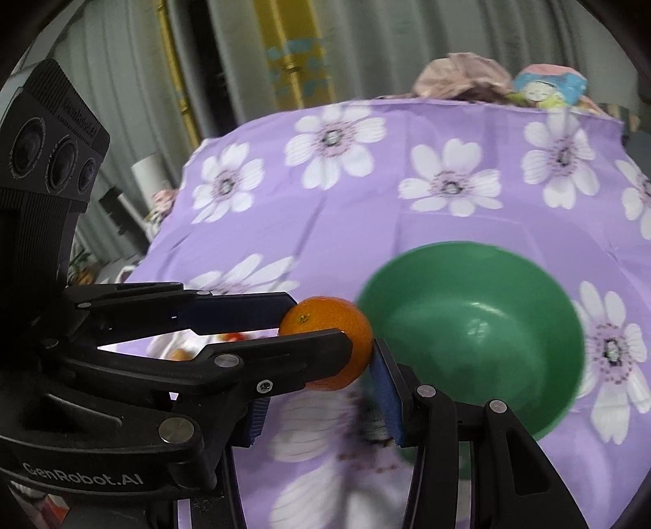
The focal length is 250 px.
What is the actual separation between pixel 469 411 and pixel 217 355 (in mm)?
81

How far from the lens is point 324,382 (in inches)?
3.93

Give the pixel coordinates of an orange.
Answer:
[330, 326]

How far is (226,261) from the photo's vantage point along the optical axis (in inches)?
17.78

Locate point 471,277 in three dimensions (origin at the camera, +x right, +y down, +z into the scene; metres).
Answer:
(0.162, -0.002, 0.242)

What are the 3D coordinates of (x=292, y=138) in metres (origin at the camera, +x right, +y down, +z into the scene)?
(-0.082, -0.357, 0.564)

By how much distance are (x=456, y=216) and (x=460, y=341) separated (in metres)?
0.267

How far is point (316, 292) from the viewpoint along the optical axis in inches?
12.43

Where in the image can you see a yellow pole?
(293, 53)

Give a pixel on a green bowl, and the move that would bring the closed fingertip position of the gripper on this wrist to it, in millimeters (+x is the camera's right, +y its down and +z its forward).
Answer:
(468, 334), offset (153, 22, 104)

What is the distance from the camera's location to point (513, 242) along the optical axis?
1.062ft

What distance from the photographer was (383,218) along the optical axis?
44.0 centimetres

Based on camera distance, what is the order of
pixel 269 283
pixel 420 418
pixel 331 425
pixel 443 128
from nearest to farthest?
pixel 420 418, pixel 331 425, pixel 269 283, pixel 443 128

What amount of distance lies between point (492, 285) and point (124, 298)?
308 mm

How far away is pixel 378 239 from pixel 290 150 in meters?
0.361

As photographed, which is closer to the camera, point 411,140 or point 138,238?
point 411,140

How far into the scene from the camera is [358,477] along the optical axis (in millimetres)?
148

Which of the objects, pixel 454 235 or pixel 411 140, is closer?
pixel 454 235

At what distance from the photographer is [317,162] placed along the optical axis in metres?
0.558

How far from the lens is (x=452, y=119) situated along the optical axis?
42.3 cm
